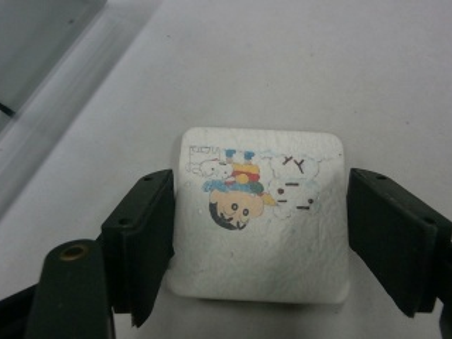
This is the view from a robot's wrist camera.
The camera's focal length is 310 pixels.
How wide should I open the fingers to get around the small printed card near 262,235? Measure in centimetres. Maybe 4.9 cm.
